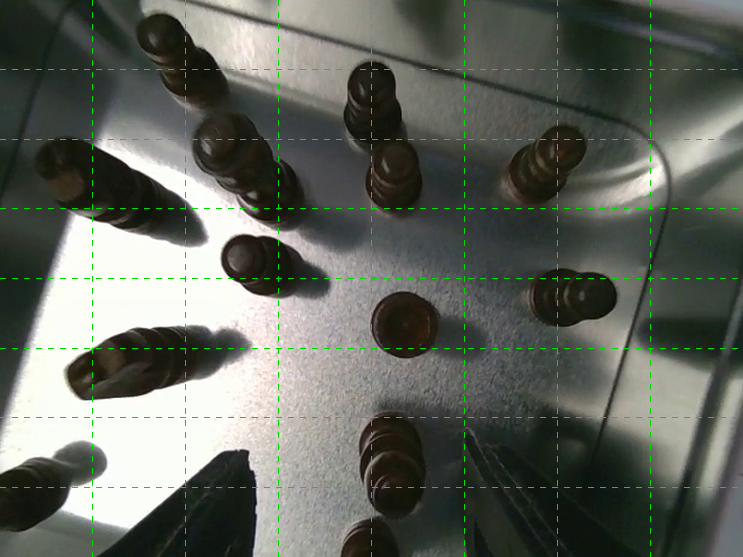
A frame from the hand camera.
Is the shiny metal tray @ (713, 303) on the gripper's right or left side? right
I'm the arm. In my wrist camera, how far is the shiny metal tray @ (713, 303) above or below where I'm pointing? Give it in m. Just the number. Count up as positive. +0.02
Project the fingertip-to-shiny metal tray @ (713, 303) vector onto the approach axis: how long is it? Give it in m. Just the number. 0.03
